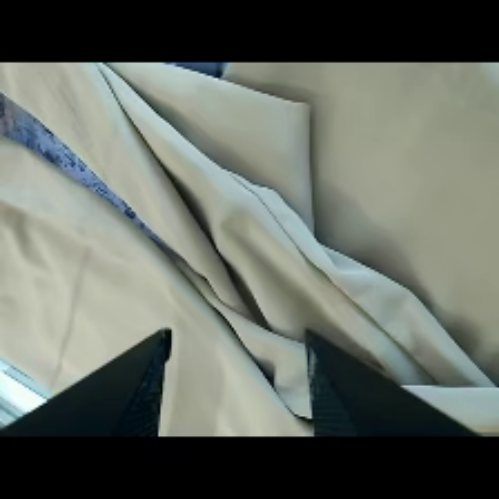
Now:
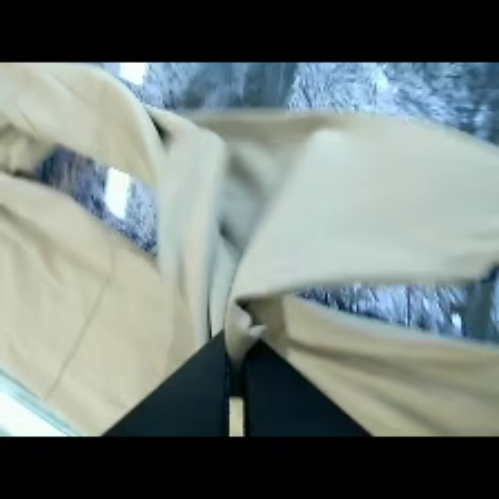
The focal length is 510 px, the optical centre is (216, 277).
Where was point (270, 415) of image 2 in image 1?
on the gripper
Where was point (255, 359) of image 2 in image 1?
on the gripper
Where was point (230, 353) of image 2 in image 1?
on the gripper
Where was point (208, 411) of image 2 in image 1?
on the gripper
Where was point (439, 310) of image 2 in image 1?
out of view
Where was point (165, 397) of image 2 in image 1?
on the gripper
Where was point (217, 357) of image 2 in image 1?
on the gripper
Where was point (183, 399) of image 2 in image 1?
on the gripper
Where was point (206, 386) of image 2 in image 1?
on the gripper
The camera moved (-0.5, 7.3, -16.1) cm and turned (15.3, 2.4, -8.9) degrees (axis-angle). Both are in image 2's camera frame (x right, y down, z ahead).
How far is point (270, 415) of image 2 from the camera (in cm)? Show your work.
Same point in image 1: it moves with the camera, so can't triangulate
Estimated depth ≈ 11.5 cm
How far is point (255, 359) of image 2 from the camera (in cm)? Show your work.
Same point in image 1: it moves with the camera, so can't triangulate
Estimated depth ≈ 14.0 cm
